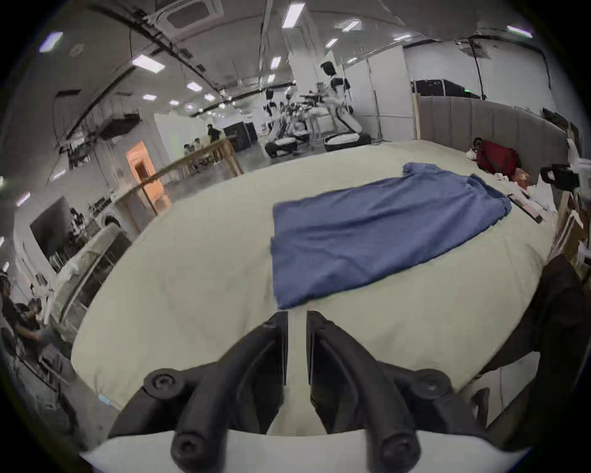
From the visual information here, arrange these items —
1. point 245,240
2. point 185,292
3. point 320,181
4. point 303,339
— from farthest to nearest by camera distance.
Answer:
point 320,181 > point 245,240 > point 185,292 > point 303,339

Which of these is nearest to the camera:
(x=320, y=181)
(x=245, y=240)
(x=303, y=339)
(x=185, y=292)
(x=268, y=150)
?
(x=303, y=339)

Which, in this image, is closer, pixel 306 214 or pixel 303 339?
pixel 303 339

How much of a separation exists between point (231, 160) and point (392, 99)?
2771mm

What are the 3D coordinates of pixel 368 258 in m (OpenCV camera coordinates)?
(0.120, 0.036, 0.269)

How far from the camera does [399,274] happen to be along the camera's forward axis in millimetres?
233

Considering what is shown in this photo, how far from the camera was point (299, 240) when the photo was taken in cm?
35.4

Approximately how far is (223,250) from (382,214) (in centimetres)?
37.3

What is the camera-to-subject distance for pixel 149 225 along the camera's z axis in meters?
0.829

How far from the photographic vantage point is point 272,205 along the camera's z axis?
53.0 centimetres

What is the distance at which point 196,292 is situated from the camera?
0.305m

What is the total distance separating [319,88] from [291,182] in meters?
5.711

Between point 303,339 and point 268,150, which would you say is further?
point 268,150

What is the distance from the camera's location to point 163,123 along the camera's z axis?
4520mm

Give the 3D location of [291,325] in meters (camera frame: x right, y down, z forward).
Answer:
(-0.005, 0.119, 0.216)

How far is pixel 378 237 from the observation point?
0.995 ft

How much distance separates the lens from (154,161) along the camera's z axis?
15.780 ft

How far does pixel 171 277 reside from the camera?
36.3 cm

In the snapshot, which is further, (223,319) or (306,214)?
(306,214)

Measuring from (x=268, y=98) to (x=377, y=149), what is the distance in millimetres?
3323

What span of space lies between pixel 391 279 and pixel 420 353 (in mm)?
117

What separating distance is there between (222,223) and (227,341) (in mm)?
395

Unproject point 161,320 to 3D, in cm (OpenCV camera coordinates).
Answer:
(-26.9, 16.9, 25.7)
